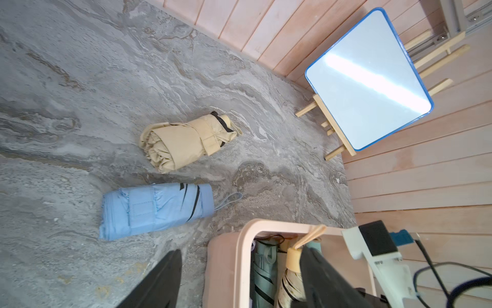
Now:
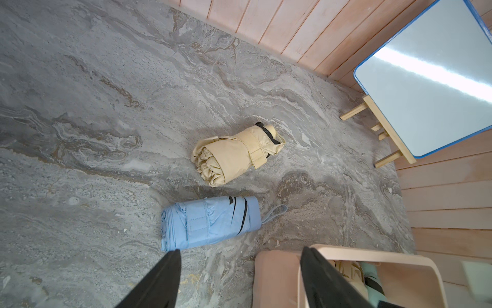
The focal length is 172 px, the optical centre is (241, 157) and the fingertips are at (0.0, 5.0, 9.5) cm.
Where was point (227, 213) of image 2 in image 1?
[176, 199]
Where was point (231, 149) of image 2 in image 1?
[182, 134]
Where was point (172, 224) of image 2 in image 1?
[112, 209]
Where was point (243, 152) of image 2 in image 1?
[194, 138]
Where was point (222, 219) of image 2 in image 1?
[171, 204]
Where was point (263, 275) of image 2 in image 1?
[213, 258]
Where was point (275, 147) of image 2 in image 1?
[228, 135]
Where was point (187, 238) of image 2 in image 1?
[129, 223]
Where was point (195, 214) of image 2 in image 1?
[139, 198]
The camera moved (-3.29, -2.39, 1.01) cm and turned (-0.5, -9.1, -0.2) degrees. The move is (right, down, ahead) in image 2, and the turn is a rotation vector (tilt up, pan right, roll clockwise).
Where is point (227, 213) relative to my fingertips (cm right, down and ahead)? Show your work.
In image 1: (176, 199)
Lens distortion: small
Corrected for the turn = (176, 199) rotated by (0.5, 9.1, 0.2) degrees = (206, 195)
Disparity in x = 206 - 227 = -21 px
Pixels from centre = 206 - 241 = -35 px
Depth = (focal length * move right - pixels from centre * move ahead) / disparity = (172 * (-3.29) - (-35) * 1.01) / (-21) = (-565.88 - (-35.35)) / (-21) = -530.53 / (-21) = 25.3 cm
Right of the camera ~ -2.1 cm
Down from the camera ~ 7.7 cm
Offset = (right, down, depth) - fingertips = (-2.1, 7.7, 25.3) - (0.0, 5.0, 9.5) = (-2.1, 2.7, 15.8) cm
Would closing now pinch that exact spot? no
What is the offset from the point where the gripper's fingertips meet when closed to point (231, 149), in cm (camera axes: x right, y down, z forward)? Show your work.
In image 1: (182, 134)
Lens distortion: small
Corrected for the turn = (182, 134) rotated by (0.5, 9.1, 0.2) degrees = (211, 133)
Disparity in x = 211 - 231 = -20 px
Pixels from centre = 211 - 241 = -30 px
Depth = (focal length * move right - pixels from centre * move ahead) / disparity = (172 * (-3.29) - (-30) * 1.01) / (-20) = (-565.88 - (-30.3)) / (-20) = -535.58 / (-20) = 26.8 cm
Right of the camera = (x - centre x) * depth / focal length = (231 - 241) * 26.8 / 172 = -1.6 cm
Down from the camera = (y - centre y) * depth / focal length = (149 - 157) * 26.8 / 172 = -1.2 cm
Offset = (right, down, depth) - fingertips = (-1.6, -1.2, 26.8) - (0.0, 5.0, 9.5) = (-1.6, -6.2, 17.3) cm
Would closing now pinch that exact spot? no
